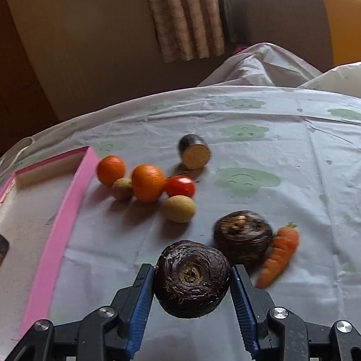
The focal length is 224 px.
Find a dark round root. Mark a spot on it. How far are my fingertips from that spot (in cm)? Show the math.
Where the fingertips would meet: at (193, 272), depth ≈ 12.9 cm
Dark round root: at (192, 279), depth ≈ 10.8 cm
Forward = object depth - fingertip depth = 10.8 - 12.9 = -2.1 cm
Right of the fingertips ≈ -0.1 cm
Down from the fingertips ≈ -0.2 cm
Distance = √(forward² + right² + down²) = √((-2.1)² + (-0.1)² + (-0.2)²) = 2.1 cm
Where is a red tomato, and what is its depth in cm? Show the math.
Position in the image: (180, 186)
Opposite edges: (164, 186), (194, 187)
Apparent size = √((194 - 164)² + (187 - 186)²) = 30 px
True size ≈ 3.0 cm
Distance from the camera = focal length × true size / apparent size = 224 × 3.0 / 30 = 22.4 cm
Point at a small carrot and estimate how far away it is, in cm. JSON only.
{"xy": [279, 252], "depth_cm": 15.4}
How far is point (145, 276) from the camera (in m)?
0.10
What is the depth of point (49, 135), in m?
0.42
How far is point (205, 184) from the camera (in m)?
0.24
